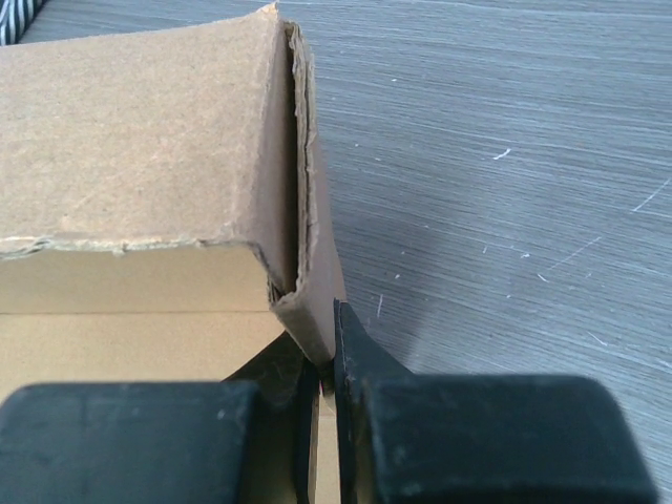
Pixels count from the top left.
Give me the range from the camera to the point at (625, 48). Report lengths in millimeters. 269 mm
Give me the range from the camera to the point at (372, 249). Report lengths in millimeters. 309 mm
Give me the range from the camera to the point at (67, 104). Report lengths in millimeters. 88 mm
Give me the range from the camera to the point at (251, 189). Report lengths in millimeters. 70 mm
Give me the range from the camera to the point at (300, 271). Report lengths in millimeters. 82 mm
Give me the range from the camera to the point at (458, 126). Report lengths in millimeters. 299 mm
